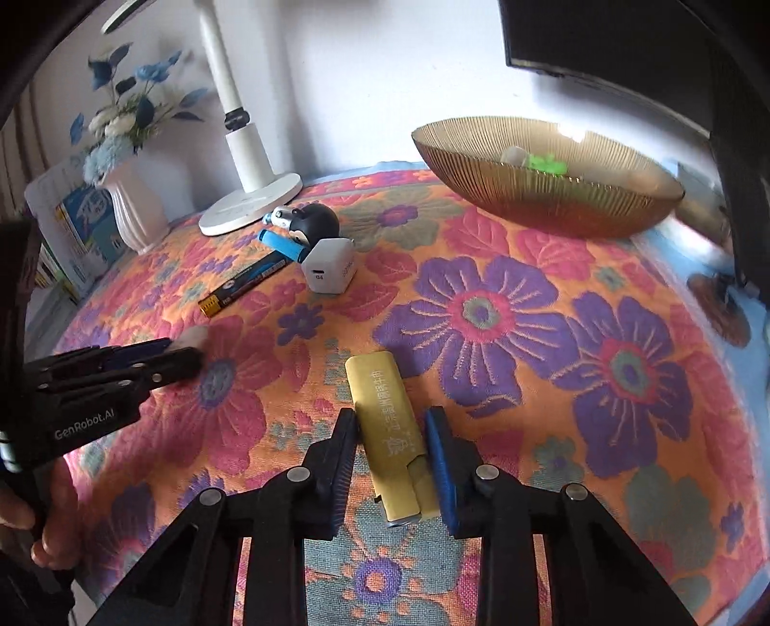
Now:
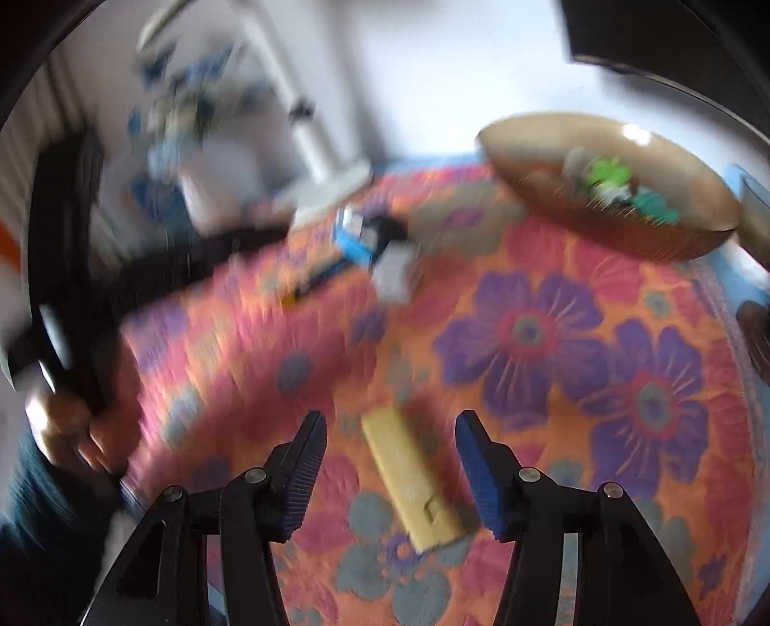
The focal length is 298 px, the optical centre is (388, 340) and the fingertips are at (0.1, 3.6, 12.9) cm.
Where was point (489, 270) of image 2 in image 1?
[429, 260]
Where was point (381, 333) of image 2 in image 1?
[314, 329]
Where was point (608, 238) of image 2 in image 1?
[554, 218]
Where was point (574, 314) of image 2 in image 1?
[527, 292]
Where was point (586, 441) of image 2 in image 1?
[569, 414]
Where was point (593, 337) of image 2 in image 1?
[551, 311]
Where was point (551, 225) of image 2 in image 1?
[488, 217]
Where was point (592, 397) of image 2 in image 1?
[564, 370]
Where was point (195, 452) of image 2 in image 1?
[113, 478]
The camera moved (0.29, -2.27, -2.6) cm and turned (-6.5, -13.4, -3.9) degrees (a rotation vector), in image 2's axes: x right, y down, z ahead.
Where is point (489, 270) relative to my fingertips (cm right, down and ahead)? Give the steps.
Match in image 1: (429, 260)
Lens distortion: small
Corrected for the turn = (429, 260) rotated by (6.5, 13.4, 3.9) degrees = (514, 221)
Shift in y = 221 - 270 = -49 px
Pixels from centre = 221 - 340 = -119 px
Depth = (focal length * move down - pixels from centre * move ahead) / shift = (298 * (-2.27) - (-119) * (-2.6)) / (-49) = (-676.46 - 309.4) / (-49) = -985.86 / (-49) = 20.1 cm
Right of the camera ~ 7.2 cm
Down from the camera ~ -5.0 cm
Offset = (right, down, depth) - fingertips = (7.2, -5.0, 20.1) - (0.1, 3.6, 12.9) = (7.1, -8.6, 7.2) cm
Between the fingers? no
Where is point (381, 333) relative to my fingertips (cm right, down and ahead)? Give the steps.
Match in image 1: (314, 329)
Lens distortion: small
Corrected for the turn = (314, 329) rotated by (6.5, 13.4, 3.9) degrees = (387, 293)
Shift in y = 293 - 333 = -40 px
Pixels from centre = 293 - 340 = -47 px
Depth = (focal length * move down - pixels from centre * move ahead) / shift = (298 * (-2.27) - (-47) * (-2.6)) / (-40) = (-676.46 - 122.2) / (-40) = -798.66 / (-40) = 20.0 cm
Right of the camera = (x - centre x) * depth / focal length = (381 - 388) * 20.0 / 298 = -0.5 cm
Down from the camera = (y - centre y) * depth / focal length = (333 - 340) * 20.0 / 298 = -0.5 cm
Offset = (right, down, depth) - fingertips = (-0.5, -0.5, 20.0) - (0.1, 3.6, 12.9) = (-0.6, -4.1, 7.1) cm
Between the fingers? no
